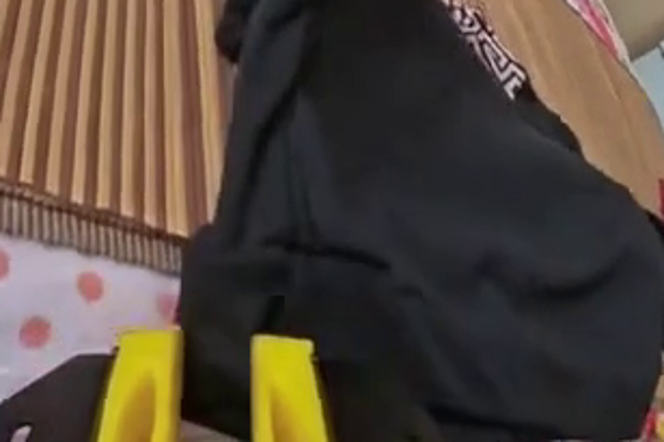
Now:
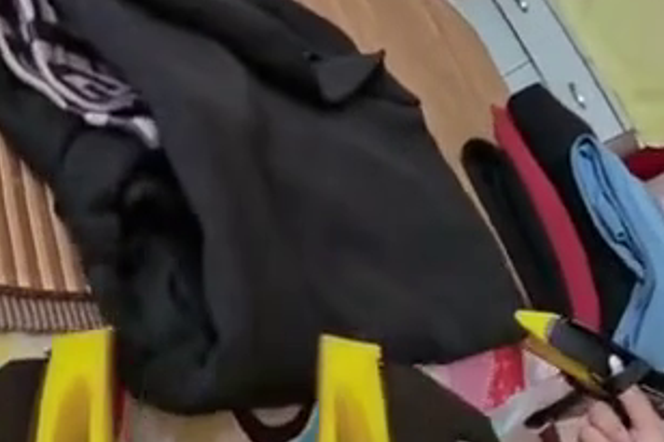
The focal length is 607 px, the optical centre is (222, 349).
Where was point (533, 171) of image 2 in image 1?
out of view
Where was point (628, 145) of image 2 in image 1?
out of view
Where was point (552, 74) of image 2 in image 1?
out of view
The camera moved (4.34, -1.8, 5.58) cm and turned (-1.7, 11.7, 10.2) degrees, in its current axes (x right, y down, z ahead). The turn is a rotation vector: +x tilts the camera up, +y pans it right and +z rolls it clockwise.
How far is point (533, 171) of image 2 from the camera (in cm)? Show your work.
Match in image 1: out of view, so can't triangulate
Depth ≈ 81.5 cm
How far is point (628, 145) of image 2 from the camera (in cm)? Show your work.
Match in image 1: out of view, so can't triangulate
Depth ≈ 207.5 cm
